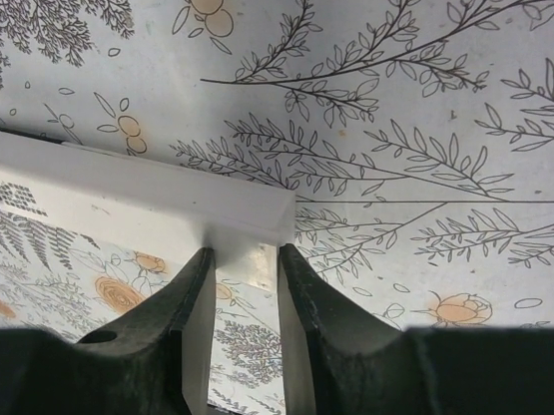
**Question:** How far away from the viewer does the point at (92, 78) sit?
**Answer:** Roughly 0.146 meters.

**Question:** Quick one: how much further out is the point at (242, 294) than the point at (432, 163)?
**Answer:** Roughly 0.079 meters.

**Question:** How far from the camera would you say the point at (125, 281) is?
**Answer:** Roughly 0.238 meters.

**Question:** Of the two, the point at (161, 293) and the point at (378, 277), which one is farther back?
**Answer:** The point at (378, 277).

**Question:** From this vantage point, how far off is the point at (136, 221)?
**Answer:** Roughly 0.150 meters.

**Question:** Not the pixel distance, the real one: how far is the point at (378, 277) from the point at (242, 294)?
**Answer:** Roughly 0.069 meters.

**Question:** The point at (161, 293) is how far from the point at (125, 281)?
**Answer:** Roughly 0.154 meters.

